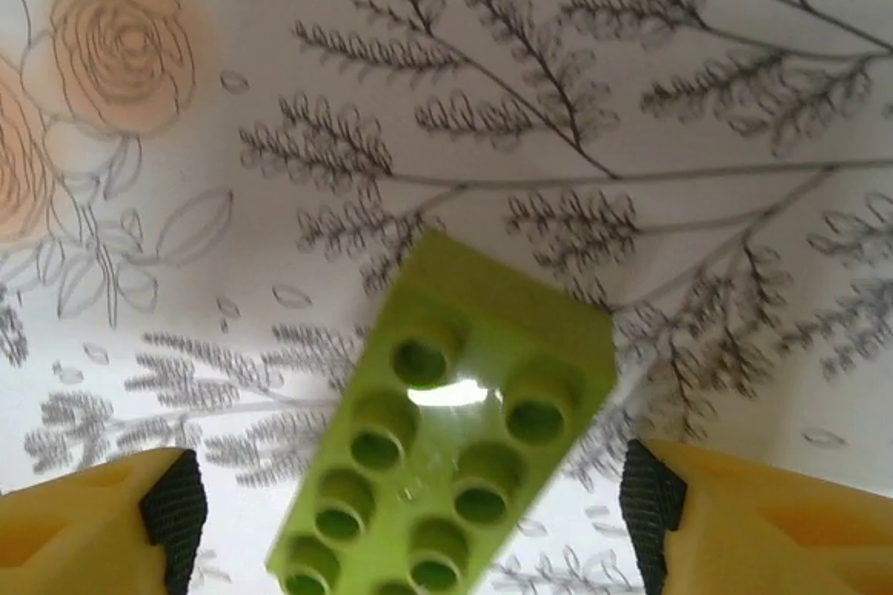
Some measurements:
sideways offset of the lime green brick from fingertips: Right 0.6 cm
